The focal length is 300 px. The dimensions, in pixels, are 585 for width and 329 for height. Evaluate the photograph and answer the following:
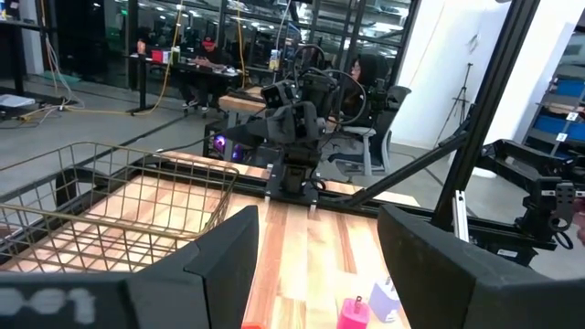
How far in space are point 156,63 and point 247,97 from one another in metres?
2.67

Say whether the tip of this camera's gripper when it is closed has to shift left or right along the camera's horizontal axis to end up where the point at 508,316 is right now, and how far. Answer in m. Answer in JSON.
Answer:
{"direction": "right", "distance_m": 0.028}

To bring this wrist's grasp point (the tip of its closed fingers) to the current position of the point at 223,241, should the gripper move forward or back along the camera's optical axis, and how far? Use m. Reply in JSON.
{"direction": "back", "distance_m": 0.035}

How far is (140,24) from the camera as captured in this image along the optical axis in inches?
160.94

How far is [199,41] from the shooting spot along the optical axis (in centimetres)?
402.9

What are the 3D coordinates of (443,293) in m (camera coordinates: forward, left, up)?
(0.070, -0.035, -0.030)

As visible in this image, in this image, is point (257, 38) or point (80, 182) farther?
point (257, 38)

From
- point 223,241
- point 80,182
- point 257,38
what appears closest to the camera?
point 223,241

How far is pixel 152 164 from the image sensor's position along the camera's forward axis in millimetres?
718

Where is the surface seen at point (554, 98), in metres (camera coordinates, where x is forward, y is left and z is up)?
(3.749, -3.329, 0.887)

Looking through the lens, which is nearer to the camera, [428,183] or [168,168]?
[168,168]

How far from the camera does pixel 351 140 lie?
2.23 meters

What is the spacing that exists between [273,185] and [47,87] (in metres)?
5.11

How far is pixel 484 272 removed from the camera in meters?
0.06

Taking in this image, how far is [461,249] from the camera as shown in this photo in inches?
2.80

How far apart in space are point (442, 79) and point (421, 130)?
750mm

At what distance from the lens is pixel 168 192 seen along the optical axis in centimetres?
63.7

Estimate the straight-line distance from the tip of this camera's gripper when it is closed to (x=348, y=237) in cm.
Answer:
51.9

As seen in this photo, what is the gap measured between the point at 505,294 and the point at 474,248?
0.02m

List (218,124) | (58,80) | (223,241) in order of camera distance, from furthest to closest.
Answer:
(58,80), (218,124), (223,241)

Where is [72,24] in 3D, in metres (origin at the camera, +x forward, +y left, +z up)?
(4.131, 3.135, 2.023)

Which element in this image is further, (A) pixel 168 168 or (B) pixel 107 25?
(B) pixel 107 25

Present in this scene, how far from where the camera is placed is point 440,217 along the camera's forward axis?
68.5 cm

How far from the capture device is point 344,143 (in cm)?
226.4

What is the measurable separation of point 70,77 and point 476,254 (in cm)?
562.9

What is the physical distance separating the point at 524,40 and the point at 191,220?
2.334 feet

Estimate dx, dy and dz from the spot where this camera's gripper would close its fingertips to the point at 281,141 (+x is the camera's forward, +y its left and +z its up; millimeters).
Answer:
(397, 32, 64)
